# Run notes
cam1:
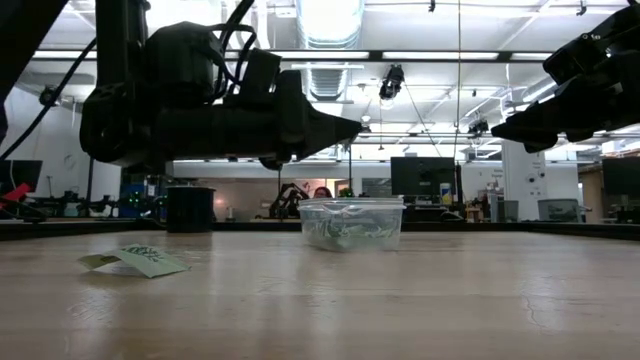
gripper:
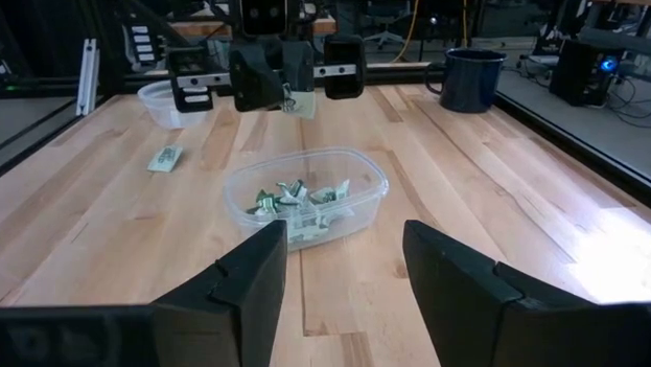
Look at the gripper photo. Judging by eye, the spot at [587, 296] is 0.26 meters from the camera.
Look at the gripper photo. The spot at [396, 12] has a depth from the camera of 3.42 meters.
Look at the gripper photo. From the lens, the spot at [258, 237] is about 0.09 meters away.
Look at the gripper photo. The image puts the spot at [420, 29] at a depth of 3.49 meters.
